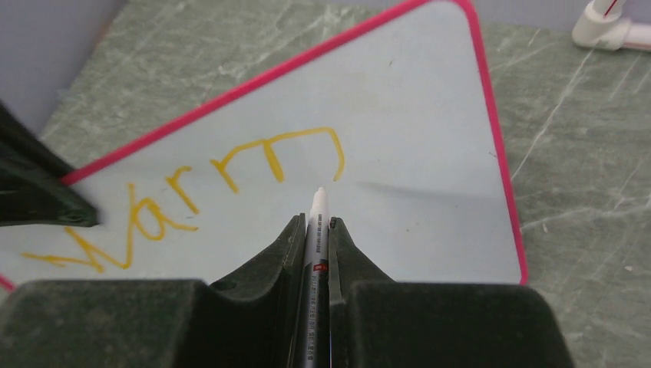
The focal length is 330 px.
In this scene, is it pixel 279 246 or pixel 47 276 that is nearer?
pixel 279 246

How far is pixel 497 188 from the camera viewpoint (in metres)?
0.246

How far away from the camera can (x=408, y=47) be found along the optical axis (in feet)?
0.640

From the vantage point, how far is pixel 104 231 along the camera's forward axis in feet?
0.720

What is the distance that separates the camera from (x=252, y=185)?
0.220 metres

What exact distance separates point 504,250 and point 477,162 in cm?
9.3

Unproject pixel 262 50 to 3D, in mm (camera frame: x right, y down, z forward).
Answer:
(-107, -204, 514)

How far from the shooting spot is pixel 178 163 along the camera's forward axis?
0.207 metres

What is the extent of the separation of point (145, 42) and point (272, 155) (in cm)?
52.3

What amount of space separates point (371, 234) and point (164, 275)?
0.154 meters

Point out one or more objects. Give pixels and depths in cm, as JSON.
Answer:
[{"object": "marker", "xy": [316, 231], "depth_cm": 13.1}]

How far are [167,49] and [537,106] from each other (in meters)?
0.568

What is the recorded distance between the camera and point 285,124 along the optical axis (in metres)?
0.206

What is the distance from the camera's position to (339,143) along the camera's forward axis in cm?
21.5

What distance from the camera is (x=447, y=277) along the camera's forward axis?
0.282m

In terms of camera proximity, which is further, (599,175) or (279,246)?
(599,175)

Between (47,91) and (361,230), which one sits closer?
(361,230)

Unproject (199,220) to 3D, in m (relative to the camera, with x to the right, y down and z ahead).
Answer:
(-0.089, 0.026, 0.226)
